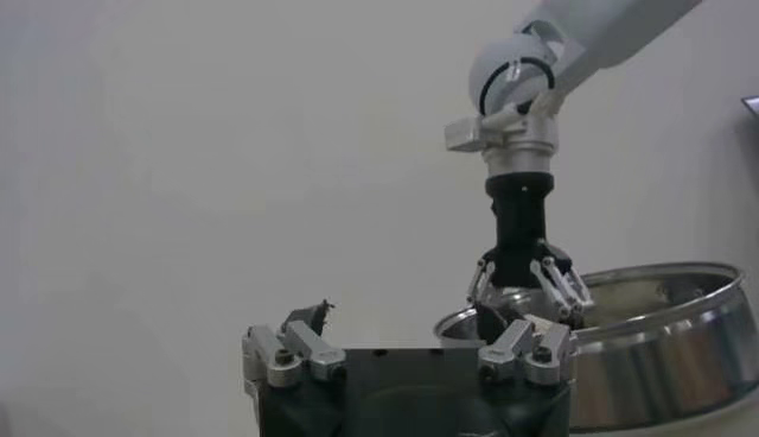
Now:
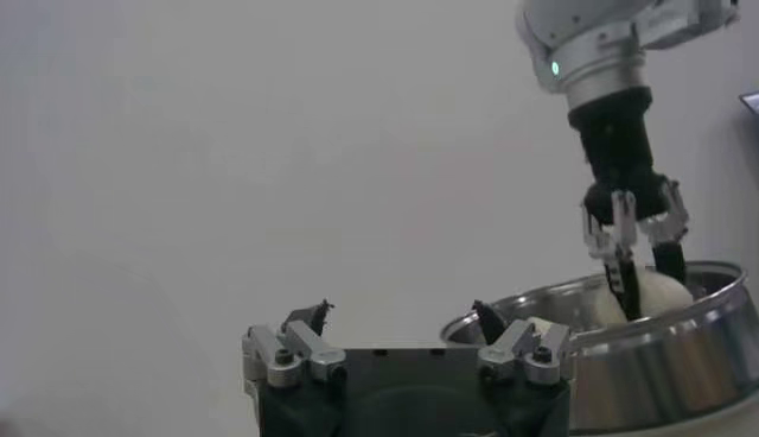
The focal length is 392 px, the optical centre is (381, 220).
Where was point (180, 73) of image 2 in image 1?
[180, 61]
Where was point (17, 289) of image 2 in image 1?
[10, 274]
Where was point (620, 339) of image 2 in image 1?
[614, 337]
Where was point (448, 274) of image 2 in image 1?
[445, 271]
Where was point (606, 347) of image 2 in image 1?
[600, 345]
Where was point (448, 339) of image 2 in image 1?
[442, 334]
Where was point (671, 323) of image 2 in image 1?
[666, 323]
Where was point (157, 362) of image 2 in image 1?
[150, 351]
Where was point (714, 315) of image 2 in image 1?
[710, 315]
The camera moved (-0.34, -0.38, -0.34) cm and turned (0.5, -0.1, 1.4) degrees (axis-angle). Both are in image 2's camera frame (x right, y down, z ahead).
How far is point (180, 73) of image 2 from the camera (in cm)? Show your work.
Match in image 1: (180, 61)
Lens distortion: small
Corrected for the turn = (180, 61) rotated by (-0.5, 0.1, -1.4) degrees = (178, 70)
Shift in y = 70 - 73 = -3 px, too small to triangulate
Estimated depth ≈ 67.1 cm
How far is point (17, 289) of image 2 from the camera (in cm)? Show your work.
Match in image 1: (10, 274)
Lens distortion: small
Corrected for the turn = (10, 274) rotated by (-0.5, 0.1, -1.4) degrees = (12, 286)
Shift in x = 12 - 17 = -5 px, too small to triangulate
Estimated depth ≈ 59.7 cm
